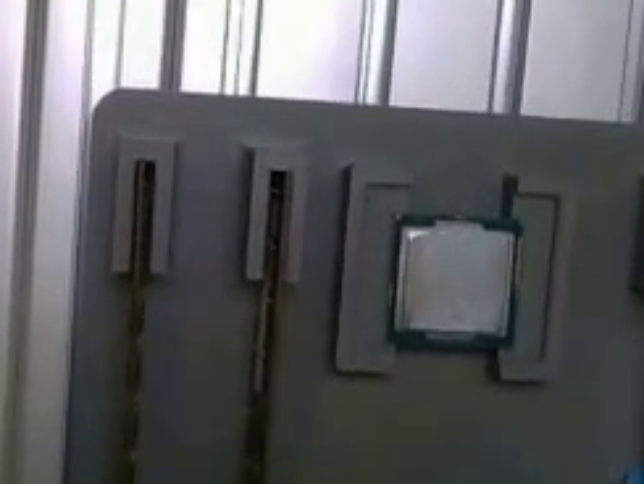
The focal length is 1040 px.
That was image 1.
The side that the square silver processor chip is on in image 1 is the right.
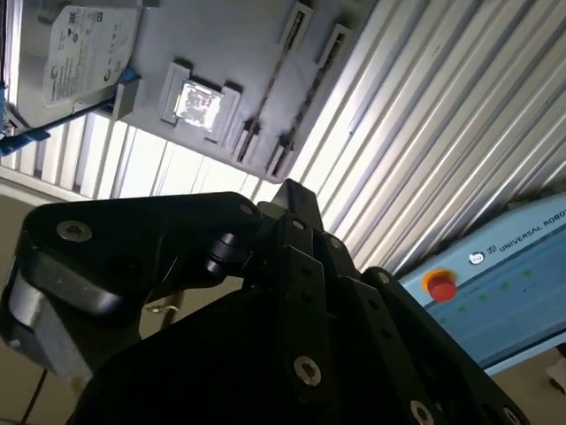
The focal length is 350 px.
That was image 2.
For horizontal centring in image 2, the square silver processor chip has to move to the right.
